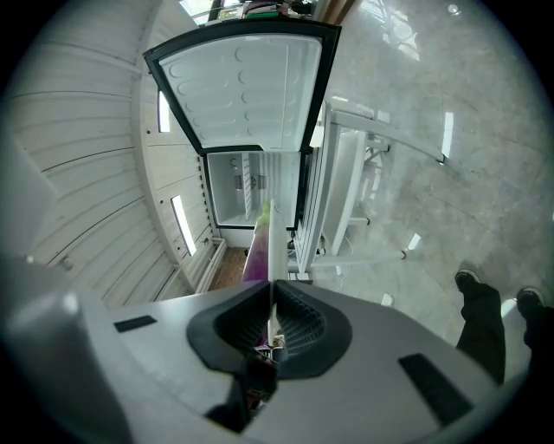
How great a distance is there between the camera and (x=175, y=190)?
7.201 feet

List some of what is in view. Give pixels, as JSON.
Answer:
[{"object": "edge-on plate", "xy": [270, 244]}, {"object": "eggplant", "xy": [257, 256]}]

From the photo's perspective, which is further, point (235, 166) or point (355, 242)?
point (355, 242)

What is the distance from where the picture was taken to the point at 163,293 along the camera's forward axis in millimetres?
1666

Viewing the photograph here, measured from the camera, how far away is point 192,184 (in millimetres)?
2787

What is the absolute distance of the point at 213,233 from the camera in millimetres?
3927

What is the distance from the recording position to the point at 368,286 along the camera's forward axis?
1047 mm

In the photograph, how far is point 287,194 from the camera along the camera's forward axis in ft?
2.715

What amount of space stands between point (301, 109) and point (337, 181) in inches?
19.09

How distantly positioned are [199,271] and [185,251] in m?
0.809

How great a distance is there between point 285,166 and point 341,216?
428mm

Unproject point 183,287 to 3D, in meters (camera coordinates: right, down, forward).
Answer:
(-2.080, 1.531, 2.388)

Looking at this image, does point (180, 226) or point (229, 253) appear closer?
point (180, 226)

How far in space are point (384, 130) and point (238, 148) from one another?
1.915ft

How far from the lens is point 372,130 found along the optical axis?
14.65 inches

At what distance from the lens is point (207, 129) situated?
0.375 m

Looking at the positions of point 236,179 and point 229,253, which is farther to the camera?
point 229,253

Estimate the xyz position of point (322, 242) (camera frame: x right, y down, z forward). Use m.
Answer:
(0.842, 0.425, 2.313)
